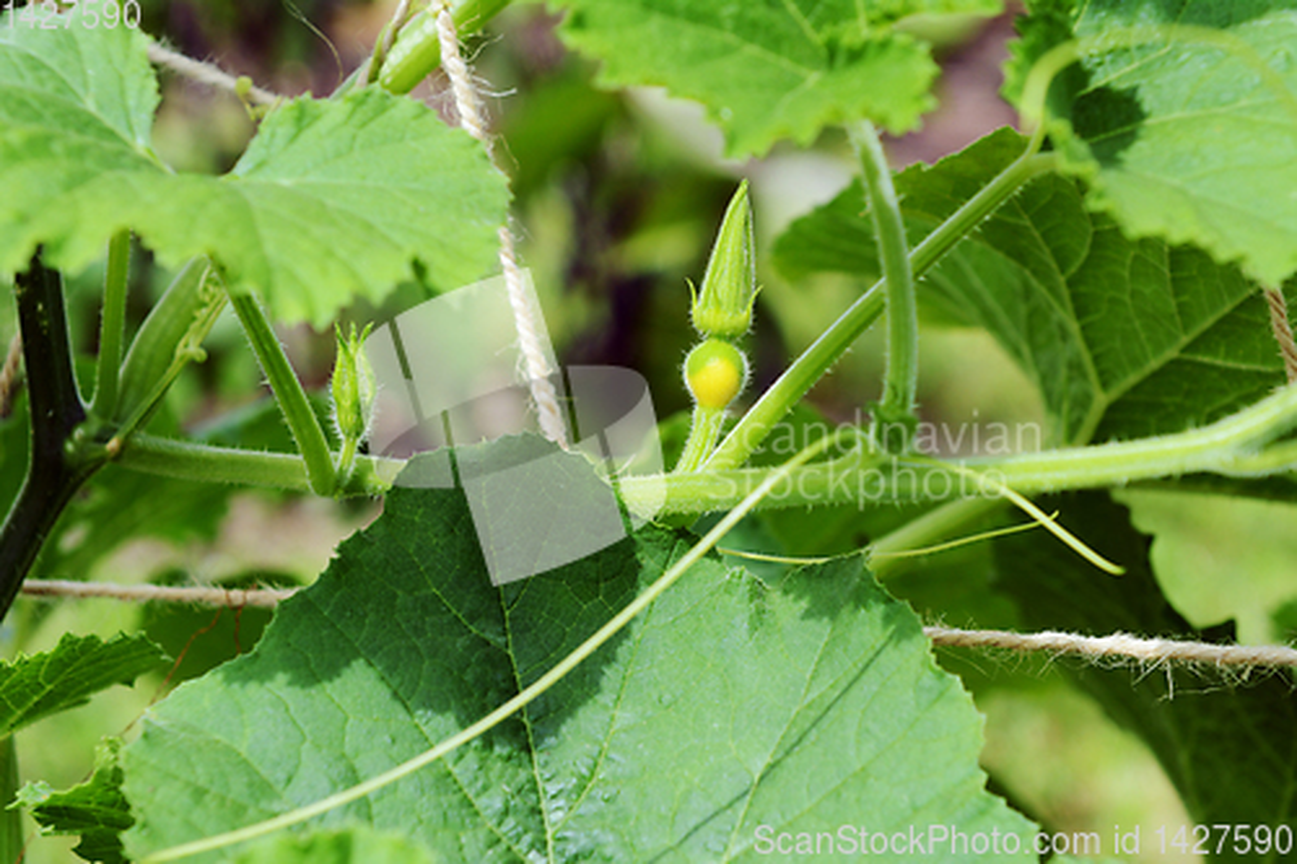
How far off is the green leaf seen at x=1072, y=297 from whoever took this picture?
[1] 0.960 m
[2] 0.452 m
2
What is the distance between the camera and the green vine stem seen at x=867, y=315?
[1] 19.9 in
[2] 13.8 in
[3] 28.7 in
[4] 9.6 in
2
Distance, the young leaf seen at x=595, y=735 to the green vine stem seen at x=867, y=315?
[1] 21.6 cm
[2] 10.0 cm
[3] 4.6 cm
2
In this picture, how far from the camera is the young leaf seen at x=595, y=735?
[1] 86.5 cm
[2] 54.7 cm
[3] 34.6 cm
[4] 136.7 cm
3
